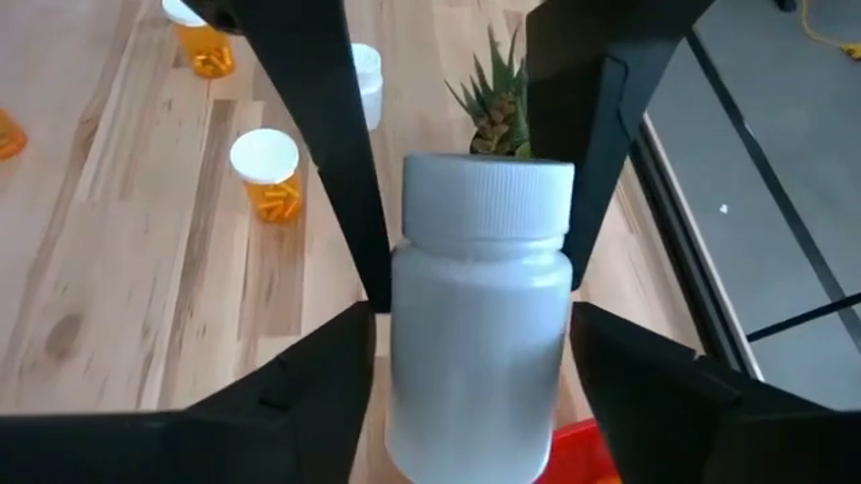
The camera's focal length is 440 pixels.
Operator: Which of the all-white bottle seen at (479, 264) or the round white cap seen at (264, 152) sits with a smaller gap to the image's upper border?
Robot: The round white cap
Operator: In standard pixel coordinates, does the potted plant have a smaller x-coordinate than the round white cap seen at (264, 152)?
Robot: No
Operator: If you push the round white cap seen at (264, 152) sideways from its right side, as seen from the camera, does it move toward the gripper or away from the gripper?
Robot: Away from the gripper
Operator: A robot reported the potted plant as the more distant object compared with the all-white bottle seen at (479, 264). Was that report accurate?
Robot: Yes
